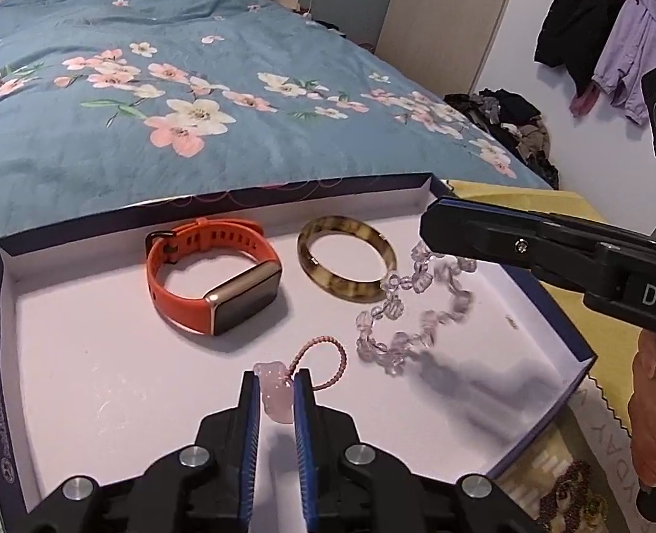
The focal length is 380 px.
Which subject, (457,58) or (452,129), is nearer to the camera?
(452,129)

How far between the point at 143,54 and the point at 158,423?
74.2 cm

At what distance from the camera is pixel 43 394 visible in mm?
121

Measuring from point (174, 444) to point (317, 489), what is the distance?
8.6 cm

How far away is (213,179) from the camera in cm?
38.2

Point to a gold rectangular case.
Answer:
(246, 299)

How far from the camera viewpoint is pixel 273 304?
0.634ft

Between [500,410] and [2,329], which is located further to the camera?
[500,410]

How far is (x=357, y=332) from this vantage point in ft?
0.65

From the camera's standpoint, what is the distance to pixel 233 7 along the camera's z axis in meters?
1.30

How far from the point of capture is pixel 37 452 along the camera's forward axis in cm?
10.3

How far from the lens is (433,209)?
0.14m

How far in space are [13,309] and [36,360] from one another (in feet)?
0.11

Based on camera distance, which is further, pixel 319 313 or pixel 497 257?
pixel 319 313

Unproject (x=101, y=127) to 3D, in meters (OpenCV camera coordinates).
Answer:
(-0.246, -0.160, 0.349)

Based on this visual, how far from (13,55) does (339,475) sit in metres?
0.87

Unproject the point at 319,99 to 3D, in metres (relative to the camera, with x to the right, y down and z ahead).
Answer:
(-0.009, -0.328, 0.700)

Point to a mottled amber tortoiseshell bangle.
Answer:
[348, 265]

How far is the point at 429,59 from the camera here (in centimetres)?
200.8

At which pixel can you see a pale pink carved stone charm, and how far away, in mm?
(274, 397), 124 mm
